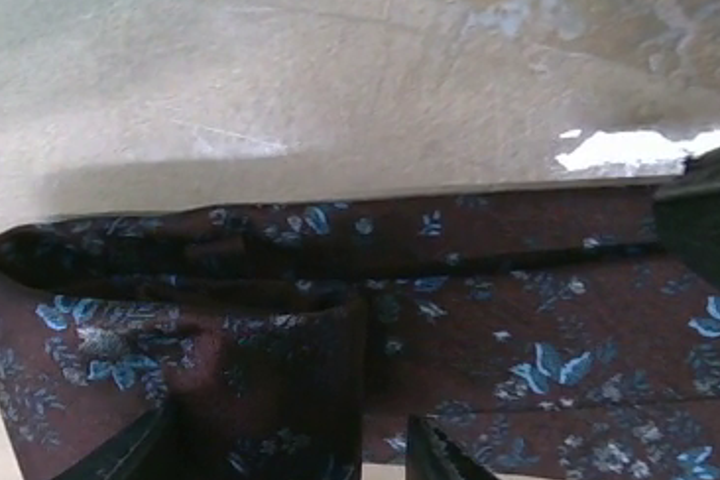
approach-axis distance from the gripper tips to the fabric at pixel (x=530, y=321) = 21mm.
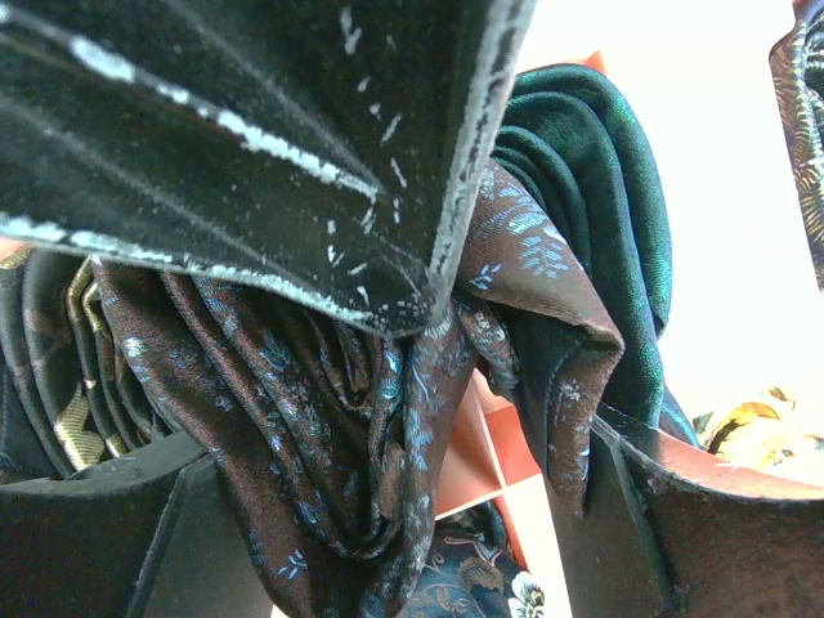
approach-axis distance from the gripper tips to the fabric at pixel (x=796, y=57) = 73mm.
